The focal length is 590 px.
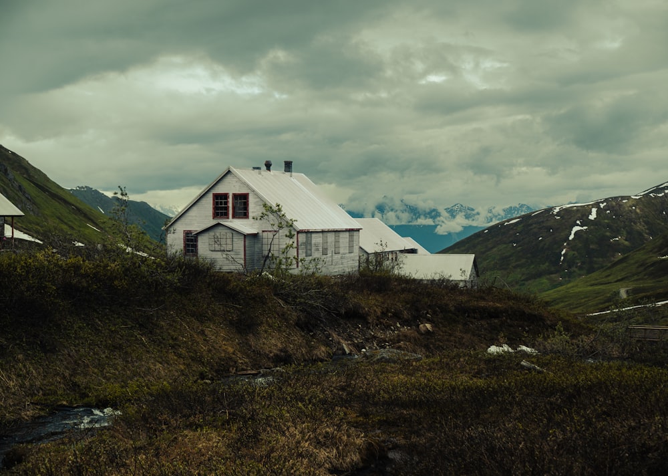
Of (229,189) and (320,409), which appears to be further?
(229,189)

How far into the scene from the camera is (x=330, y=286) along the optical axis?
1224 inches

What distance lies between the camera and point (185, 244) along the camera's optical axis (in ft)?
137

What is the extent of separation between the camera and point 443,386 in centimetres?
1338

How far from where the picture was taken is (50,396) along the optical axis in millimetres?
14914

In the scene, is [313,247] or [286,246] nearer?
[286,246]

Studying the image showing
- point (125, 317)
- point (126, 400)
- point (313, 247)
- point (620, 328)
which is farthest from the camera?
point (313, 247)

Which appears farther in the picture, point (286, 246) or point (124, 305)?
point (286, 246)

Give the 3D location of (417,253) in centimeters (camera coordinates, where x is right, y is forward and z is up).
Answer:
(957, 6725, -179)

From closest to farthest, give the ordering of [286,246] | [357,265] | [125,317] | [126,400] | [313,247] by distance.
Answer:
[126,400], [125,317], [286,246], [313,247], [357,265]

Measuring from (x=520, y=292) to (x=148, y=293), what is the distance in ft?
94.1

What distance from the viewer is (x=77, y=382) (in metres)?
16.0

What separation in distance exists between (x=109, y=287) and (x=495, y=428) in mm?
15627

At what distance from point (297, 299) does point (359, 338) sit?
348cm

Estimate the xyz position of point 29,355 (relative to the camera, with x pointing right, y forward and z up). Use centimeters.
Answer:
(-830, 1603, -321)

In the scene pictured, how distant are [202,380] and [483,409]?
1055cm

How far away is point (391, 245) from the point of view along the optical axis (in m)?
63.6

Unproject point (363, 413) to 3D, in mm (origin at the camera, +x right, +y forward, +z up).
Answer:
(626, 12414, -3695)

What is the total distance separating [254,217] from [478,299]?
14.8 meters

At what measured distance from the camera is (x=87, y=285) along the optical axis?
65.0 feet

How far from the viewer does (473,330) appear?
31.1 metres

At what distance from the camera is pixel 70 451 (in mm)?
9797

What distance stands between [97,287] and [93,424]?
26.2 ft
